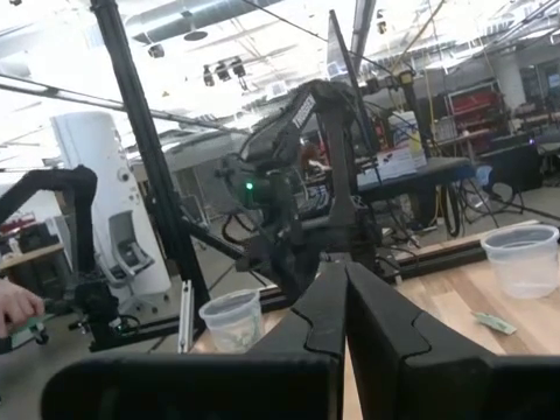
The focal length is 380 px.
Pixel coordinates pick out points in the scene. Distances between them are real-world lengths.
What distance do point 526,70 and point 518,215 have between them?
1728 mm

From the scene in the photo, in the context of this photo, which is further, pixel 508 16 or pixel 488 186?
pixel 508 16

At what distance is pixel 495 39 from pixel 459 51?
38.8 cm

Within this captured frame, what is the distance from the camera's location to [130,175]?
370.7 centimetres

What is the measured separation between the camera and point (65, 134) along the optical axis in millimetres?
3555

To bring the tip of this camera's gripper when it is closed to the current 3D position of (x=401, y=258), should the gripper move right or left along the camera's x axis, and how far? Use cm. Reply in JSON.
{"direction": "right", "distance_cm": 25.0}

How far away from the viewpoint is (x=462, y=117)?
422.3cm

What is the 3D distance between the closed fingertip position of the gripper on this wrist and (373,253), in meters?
0.672

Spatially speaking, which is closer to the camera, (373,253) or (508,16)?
(373,253)

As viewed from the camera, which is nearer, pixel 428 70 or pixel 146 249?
pixel 146 249

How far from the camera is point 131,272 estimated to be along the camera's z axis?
12.052ft

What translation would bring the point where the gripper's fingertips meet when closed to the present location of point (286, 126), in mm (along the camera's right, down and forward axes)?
(-7, -155, 510)

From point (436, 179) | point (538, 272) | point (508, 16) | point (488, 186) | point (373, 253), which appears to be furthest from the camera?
point (508, 16)

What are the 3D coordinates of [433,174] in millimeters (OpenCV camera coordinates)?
(514, -119, 1233)

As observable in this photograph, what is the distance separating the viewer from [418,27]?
4.260m

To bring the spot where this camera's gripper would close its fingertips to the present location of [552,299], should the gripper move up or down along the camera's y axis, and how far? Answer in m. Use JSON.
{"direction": "down", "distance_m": 0.106}

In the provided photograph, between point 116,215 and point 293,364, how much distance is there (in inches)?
154.81

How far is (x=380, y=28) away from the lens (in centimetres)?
430.5

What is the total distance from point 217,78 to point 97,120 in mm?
1459

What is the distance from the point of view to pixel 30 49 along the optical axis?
11.674 feet

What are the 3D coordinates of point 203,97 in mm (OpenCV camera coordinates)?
(-880, -1312, 4503)

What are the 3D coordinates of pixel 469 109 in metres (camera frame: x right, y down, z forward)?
(2.177, -1.157, 4.188)

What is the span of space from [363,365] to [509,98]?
15.928 feet

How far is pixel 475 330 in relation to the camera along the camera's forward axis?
0.486 metres

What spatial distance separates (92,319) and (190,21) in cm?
329.5

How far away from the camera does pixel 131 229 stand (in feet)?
12.094

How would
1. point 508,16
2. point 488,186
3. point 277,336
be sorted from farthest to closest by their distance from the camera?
point 508,16 > point 488,186 > point 277,336
